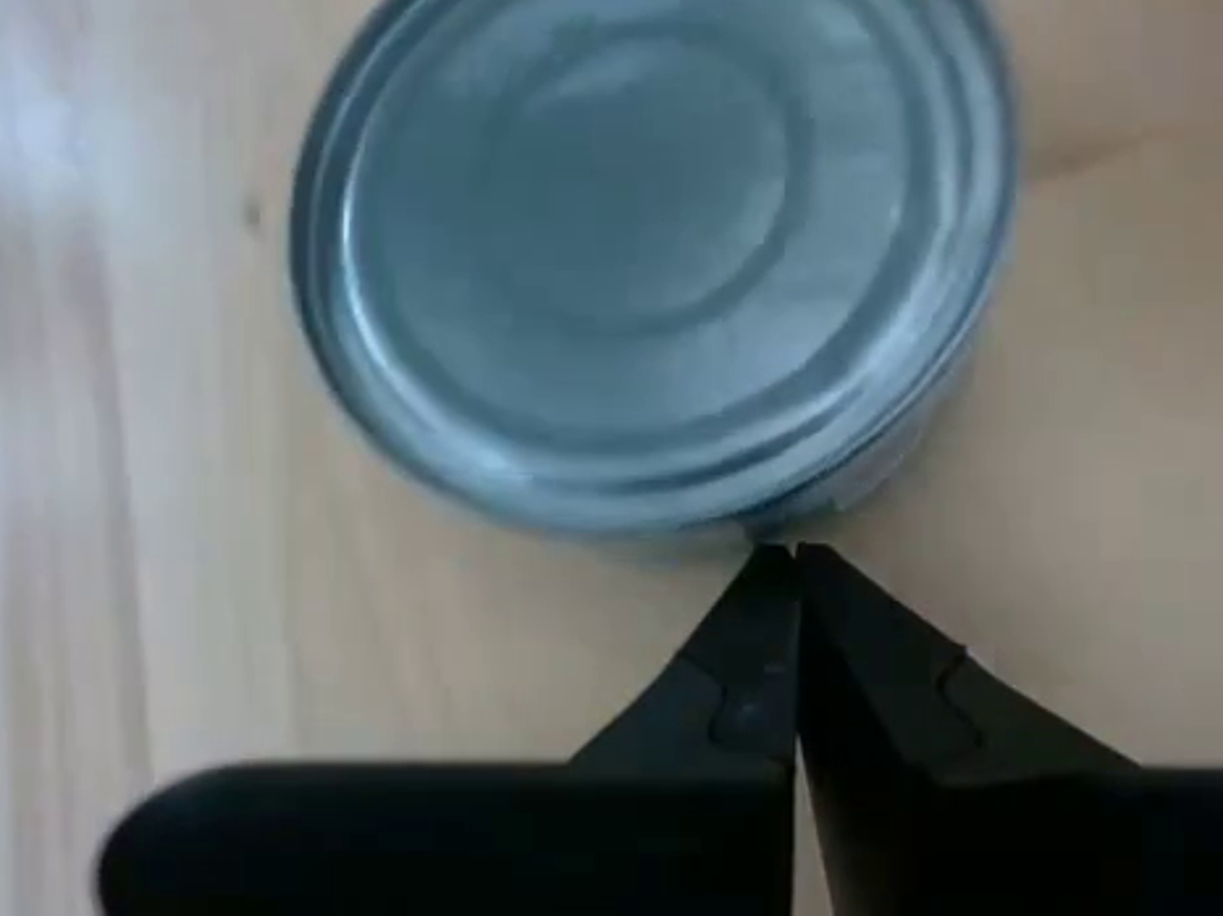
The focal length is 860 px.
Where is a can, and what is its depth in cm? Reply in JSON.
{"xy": [654, 203], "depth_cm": 9.0}
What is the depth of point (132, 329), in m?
0.146
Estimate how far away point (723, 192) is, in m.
0.089
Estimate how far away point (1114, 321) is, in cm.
11.2
